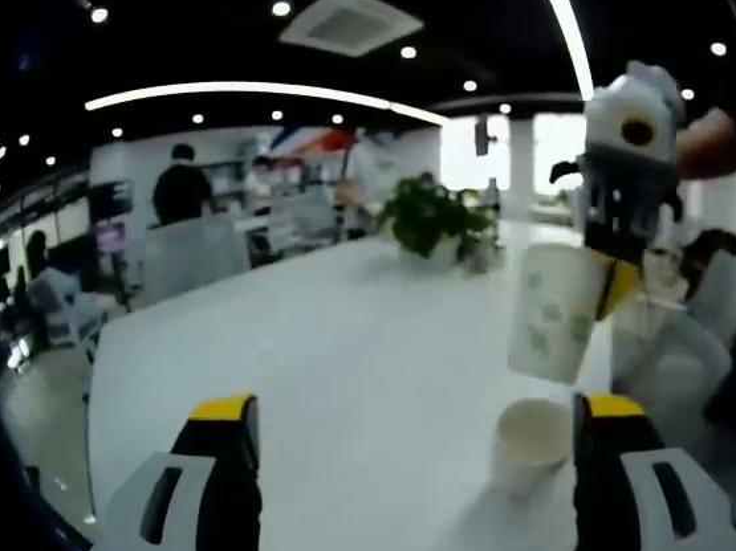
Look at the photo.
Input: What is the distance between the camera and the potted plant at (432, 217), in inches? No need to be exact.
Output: Close to 32 in.
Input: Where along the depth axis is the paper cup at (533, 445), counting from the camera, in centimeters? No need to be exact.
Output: Looks like 16 cm.
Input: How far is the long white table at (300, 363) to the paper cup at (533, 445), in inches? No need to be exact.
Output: Straight line: 16 in.
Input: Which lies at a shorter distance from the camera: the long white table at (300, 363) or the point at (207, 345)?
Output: The long white table at (300, 363).
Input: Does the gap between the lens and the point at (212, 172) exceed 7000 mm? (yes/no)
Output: no
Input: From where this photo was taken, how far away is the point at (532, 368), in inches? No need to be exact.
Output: Close to 6 in.
